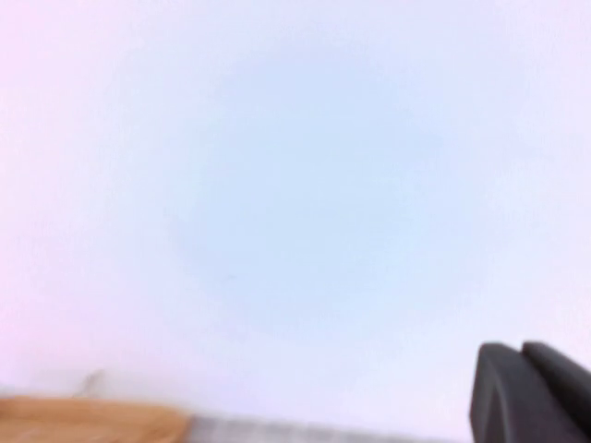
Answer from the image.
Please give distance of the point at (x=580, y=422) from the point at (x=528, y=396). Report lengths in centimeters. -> ~0.8 centimeters
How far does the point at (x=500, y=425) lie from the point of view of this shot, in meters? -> ~0.099 meters
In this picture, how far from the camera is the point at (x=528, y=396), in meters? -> ~0.092 meters
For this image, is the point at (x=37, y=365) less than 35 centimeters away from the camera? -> no
